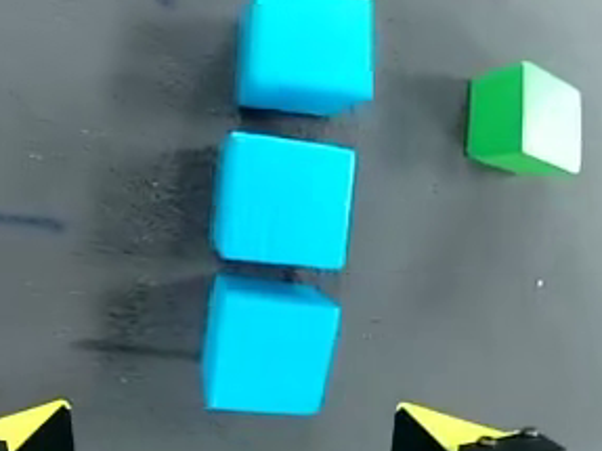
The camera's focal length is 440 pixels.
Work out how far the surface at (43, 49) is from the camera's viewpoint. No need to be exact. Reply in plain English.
About 11 centimeters from the camera.
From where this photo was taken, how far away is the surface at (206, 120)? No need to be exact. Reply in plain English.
Estimated at 13 centimeters.
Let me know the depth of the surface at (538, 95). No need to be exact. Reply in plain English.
About 12 centimeters from the camera.
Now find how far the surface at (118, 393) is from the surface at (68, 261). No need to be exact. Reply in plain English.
Around 5 centimeters, point to point.
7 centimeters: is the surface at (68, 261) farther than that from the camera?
yes
